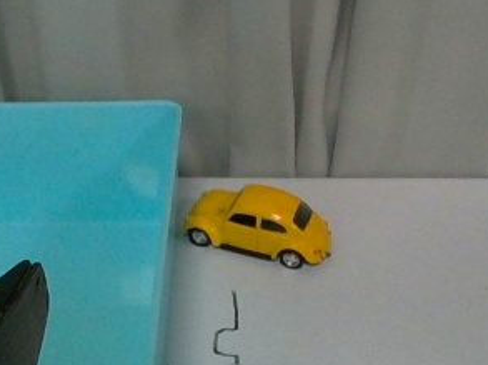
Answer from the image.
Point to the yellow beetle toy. (260, 229)
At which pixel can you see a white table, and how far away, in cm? (478, 350), 41 centimeters
